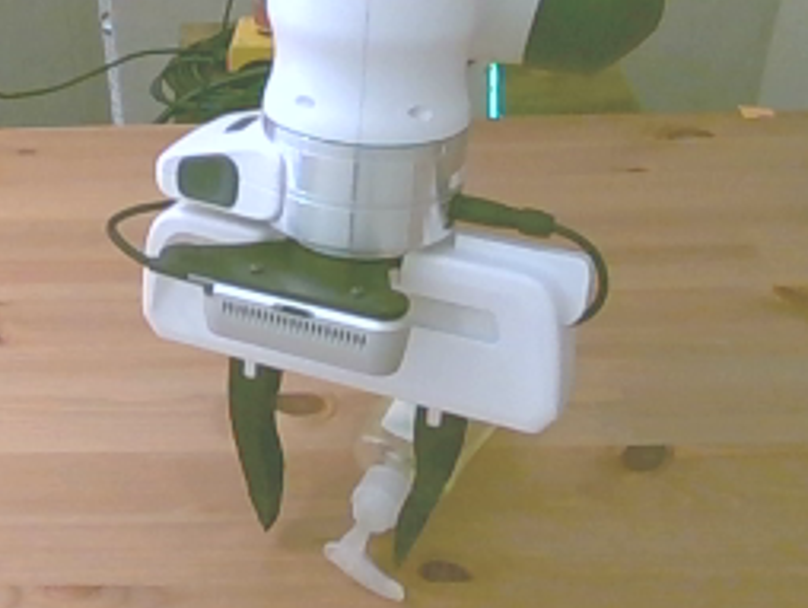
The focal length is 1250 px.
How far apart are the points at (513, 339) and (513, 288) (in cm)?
2.3
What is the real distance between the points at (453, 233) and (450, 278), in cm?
2.0
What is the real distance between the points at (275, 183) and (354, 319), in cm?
7.6
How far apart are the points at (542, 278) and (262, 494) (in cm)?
19.5
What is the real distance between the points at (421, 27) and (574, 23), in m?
0.103
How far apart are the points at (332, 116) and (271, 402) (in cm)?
17.2
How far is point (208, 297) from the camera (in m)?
0.580
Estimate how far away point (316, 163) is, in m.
0.501
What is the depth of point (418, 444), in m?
0.565
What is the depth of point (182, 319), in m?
0.591
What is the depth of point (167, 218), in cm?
56.6
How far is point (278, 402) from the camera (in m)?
0.612
